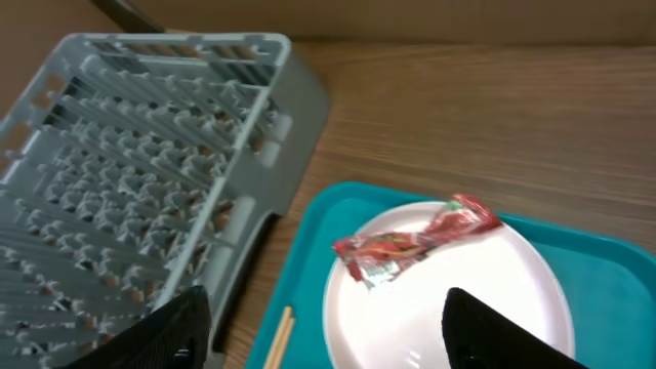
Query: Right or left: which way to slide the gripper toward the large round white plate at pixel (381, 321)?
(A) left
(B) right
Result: (B) right
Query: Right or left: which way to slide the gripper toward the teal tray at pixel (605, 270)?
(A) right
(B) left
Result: (A) right
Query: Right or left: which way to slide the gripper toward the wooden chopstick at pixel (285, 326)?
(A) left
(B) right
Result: (A) left
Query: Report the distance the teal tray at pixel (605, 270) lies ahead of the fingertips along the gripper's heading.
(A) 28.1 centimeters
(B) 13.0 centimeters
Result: (B) 13.0 centimeters
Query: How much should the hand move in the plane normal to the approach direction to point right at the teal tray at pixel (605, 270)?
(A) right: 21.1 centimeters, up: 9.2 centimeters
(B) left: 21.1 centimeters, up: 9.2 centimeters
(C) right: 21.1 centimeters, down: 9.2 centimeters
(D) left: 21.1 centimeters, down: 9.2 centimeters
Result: (C) right: 21.1 centimeters, down: 9.2 centimeters
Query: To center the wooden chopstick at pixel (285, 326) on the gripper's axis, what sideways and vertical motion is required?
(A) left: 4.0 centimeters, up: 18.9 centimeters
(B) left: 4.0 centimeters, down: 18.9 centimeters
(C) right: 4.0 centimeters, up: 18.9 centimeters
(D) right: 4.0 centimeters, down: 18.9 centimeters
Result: (B) left: 4.0 centimeters, down: 18.9 centimeters
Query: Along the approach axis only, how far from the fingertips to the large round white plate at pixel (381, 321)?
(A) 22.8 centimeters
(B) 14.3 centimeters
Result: (B) 14.3 centimeters
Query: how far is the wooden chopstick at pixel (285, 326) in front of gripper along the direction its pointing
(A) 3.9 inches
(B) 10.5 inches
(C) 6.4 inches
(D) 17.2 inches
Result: (C) 6.4 inches
